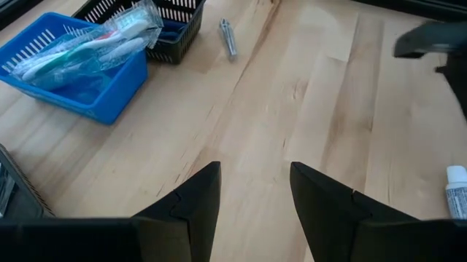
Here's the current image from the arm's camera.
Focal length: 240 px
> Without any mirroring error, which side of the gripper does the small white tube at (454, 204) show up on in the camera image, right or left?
right
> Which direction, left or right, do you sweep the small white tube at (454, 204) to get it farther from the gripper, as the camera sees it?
right
